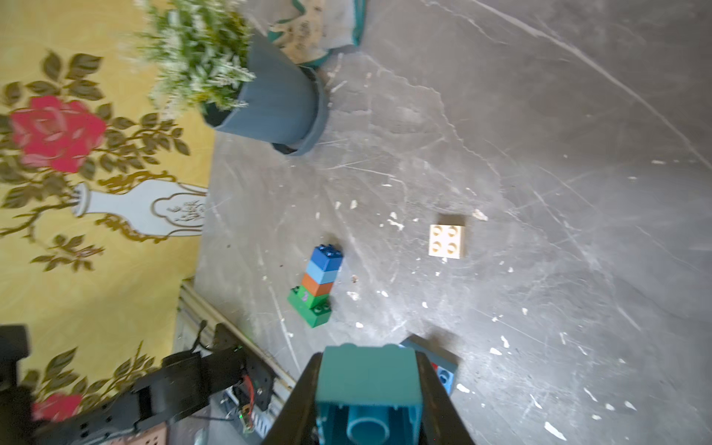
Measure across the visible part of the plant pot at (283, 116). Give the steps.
Actual span ≈ 12.7 cm
Edges: (241, 84), (320, 136)
Span in the image = √((320 - 241)² + (136 - 84)²) = 95 px
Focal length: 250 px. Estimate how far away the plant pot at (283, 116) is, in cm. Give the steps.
Distance from the camera = focal length × actual span / span in the image = 250 × 12.7 / 95 = 33.4 cm
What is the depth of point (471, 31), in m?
0.281
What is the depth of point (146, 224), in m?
0.575
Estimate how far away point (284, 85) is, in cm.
33.4
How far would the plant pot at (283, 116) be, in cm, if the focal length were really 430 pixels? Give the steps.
Distance from the camera = focal length × actual span / span in the image = 430 × 12.7 / 95 = 57.5 cm
